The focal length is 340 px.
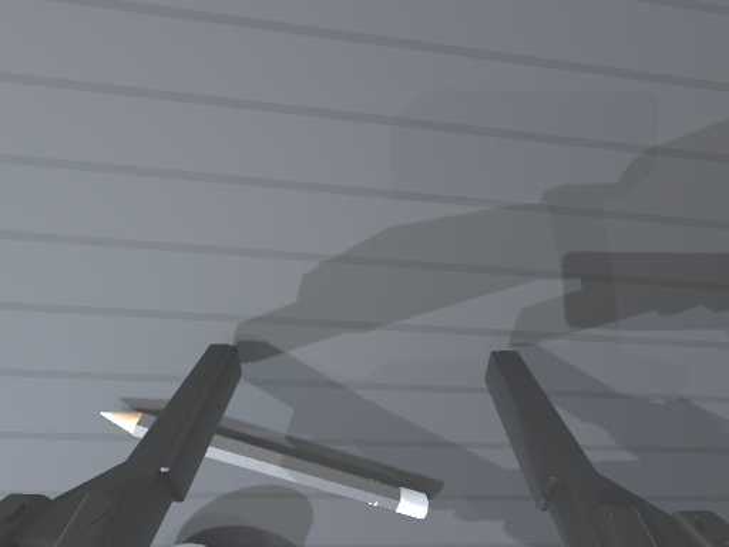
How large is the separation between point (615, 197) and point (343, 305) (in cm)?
9.6

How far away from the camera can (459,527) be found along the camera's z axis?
0.418ft

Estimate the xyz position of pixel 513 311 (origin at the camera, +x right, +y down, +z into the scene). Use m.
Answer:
(0.051, 0.013, 0.114)

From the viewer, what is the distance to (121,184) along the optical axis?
0.321 ft

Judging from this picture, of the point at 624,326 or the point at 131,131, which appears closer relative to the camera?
the point at 131,131

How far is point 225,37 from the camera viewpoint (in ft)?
0.31

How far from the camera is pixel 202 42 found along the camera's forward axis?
93 millimetres

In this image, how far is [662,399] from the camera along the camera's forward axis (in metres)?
0.12

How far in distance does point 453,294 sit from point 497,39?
78 millimetres

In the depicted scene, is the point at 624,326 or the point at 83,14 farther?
the point at 624,326

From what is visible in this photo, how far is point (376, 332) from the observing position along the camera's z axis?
11.2 centimetres

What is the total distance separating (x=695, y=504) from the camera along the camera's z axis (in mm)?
135

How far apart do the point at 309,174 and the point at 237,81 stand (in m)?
0.03

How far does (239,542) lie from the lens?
4.75 inches

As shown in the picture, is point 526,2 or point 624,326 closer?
point 526,2

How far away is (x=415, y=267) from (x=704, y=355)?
11.4cm

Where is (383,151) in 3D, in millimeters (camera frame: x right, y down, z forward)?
(6, -37, 102)
